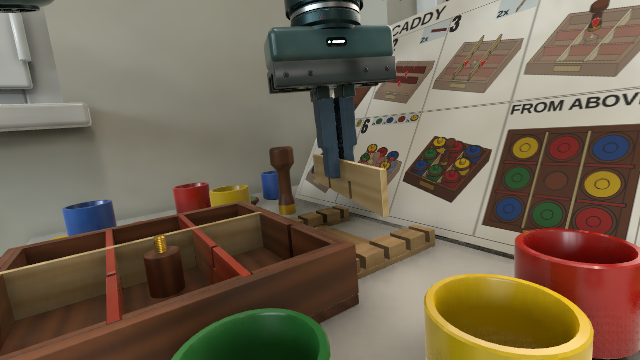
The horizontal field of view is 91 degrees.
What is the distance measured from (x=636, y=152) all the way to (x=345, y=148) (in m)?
0.21

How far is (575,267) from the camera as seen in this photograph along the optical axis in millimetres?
142

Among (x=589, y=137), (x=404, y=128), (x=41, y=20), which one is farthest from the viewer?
(x=41, y=20)

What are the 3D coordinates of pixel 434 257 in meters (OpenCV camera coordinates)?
(0.097, 0.066, 0.268)

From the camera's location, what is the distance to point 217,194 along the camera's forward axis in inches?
16.14

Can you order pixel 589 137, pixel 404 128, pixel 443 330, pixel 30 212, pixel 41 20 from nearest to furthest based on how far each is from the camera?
pixel 443 330 < pixel 589 137 < pixel 404 128 < pixel 30 212 < pixel 41 20

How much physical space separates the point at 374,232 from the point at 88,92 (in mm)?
477

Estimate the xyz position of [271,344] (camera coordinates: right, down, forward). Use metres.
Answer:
(-0.020, 0.066, 0.128)

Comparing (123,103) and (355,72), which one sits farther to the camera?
(123,103)

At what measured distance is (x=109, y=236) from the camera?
0.27m

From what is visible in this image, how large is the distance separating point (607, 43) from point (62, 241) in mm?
475

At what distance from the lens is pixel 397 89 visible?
42.7 centimetres

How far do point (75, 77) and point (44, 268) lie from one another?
38.0 centimetres

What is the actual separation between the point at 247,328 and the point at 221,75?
1.824 ft

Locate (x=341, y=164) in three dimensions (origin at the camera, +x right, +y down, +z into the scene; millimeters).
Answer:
(20, -14, 292)

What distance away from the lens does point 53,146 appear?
466mm

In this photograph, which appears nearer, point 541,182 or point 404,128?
point 541,182

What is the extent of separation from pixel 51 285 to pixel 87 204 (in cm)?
24.6

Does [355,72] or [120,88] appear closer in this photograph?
[355,72]

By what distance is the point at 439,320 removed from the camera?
4.38 inches

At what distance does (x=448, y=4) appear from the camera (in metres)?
0.41

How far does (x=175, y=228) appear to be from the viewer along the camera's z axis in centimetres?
31.7

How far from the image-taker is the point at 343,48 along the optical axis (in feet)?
0.88
